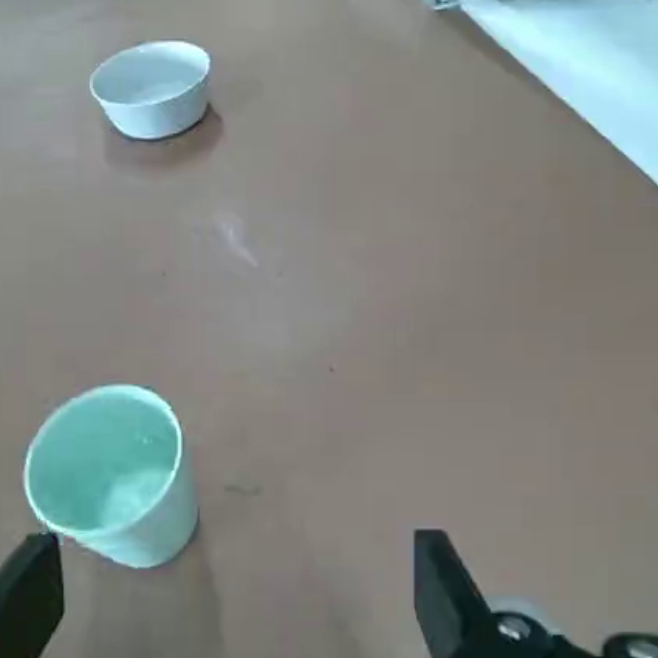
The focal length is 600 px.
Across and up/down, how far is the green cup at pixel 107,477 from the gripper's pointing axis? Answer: It's 8.9 cm left and 5.5 cm down in the gripper's frame.
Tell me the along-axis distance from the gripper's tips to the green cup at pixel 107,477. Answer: 18.3 cm.
